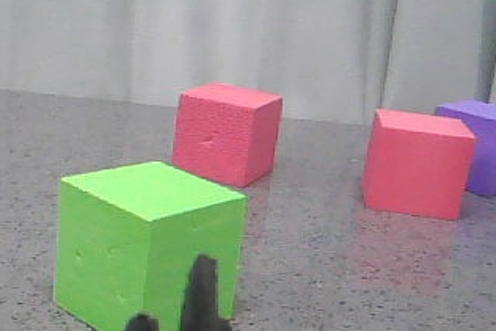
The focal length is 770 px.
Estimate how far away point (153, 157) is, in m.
0.607
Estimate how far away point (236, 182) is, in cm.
55.3
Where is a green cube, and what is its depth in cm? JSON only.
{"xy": [138, 223], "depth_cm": 30.6}
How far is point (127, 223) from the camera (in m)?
0.310
